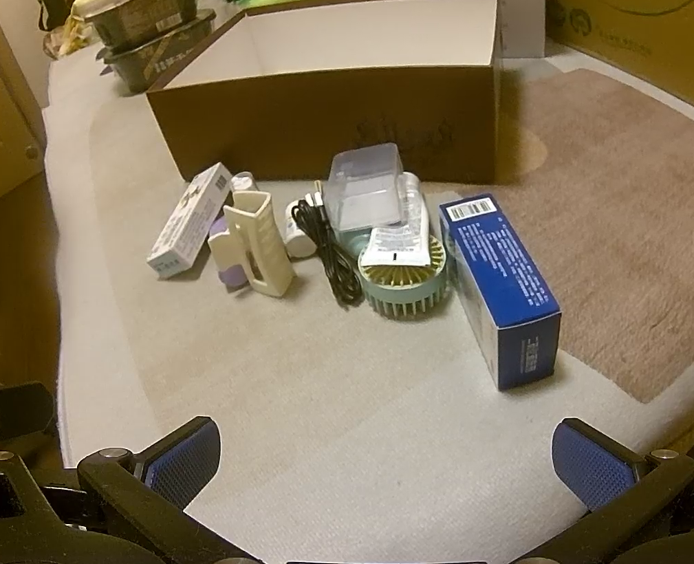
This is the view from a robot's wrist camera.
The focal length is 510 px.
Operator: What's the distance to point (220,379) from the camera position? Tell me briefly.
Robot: Estimated at 368 millimetres.
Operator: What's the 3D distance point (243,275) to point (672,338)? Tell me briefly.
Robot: My estimate is 334 millimetres.
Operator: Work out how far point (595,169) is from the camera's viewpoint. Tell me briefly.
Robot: Around 446 millimetres.
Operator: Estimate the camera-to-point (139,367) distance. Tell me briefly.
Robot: Approximately 392 millimetres.
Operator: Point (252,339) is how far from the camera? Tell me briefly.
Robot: The camera is 387 millimetres from point (252,339).
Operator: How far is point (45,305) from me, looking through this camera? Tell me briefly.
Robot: About 1229 millimetres from the camera.
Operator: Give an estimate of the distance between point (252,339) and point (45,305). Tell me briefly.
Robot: approx 1129 millimetres
